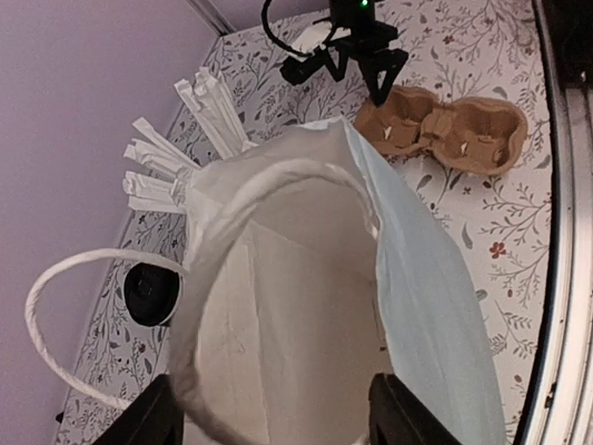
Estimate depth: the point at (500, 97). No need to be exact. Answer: 43 cm.
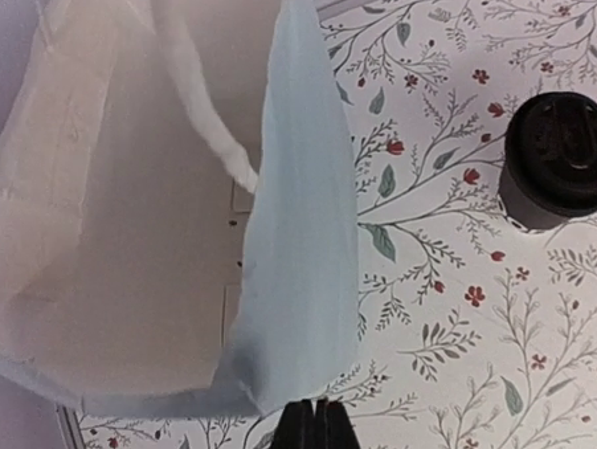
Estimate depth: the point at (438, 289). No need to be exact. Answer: 36 cm.
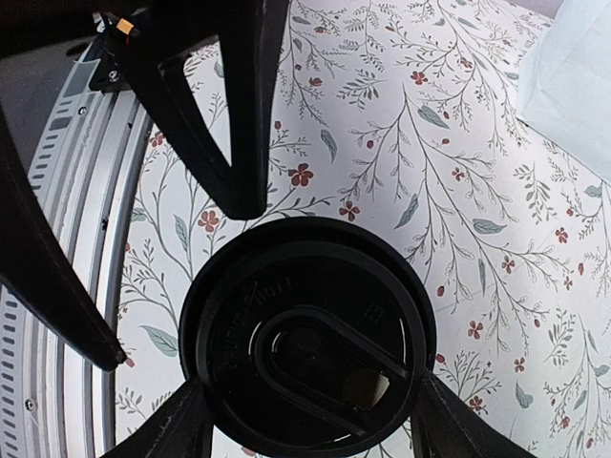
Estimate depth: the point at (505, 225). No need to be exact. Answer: 24 cm.
